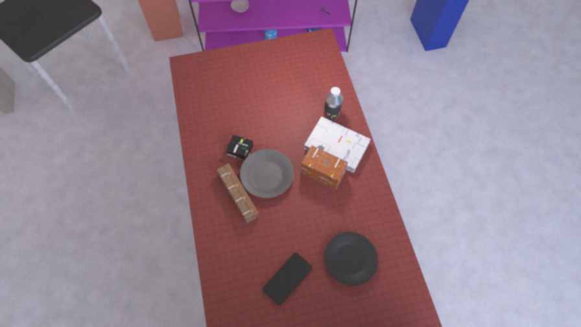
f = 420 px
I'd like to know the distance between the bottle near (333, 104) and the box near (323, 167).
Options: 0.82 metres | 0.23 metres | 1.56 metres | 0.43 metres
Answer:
0.23 metres
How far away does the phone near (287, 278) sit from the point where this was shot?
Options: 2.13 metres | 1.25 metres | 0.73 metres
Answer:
1.25 metres
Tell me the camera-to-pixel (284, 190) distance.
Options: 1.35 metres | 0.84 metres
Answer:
1.35 metres
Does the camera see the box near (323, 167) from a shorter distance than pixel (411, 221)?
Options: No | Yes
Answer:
Yes
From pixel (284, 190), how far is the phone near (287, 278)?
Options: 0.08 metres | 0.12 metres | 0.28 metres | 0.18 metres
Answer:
0.28 metres
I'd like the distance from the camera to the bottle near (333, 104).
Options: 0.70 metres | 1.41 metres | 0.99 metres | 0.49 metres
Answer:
1.41 metres
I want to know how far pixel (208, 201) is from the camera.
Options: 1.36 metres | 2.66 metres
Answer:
1.36 metres
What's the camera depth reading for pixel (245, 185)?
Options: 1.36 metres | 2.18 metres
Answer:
1.36 metres
